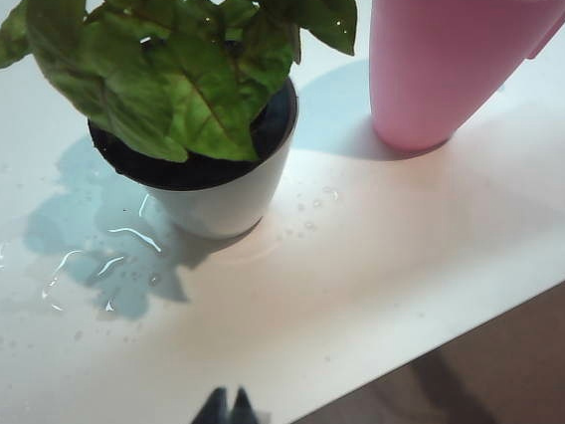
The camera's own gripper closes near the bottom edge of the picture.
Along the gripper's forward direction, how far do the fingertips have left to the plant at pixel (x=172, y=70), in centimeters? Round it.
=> 14 cm
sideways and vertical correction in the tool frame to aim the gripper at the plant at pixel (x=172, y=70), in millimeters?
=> 36 mm left and 44 mm up
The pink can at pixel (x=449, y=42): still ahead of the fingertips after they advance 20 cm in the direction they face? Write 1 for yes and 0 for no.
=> 1
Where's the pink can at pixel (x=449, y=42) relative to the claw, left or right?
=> right
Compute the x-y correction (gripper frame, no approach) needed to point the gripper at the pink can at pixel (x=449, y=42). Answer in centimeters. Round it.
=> 12 cm right and 4 cm up
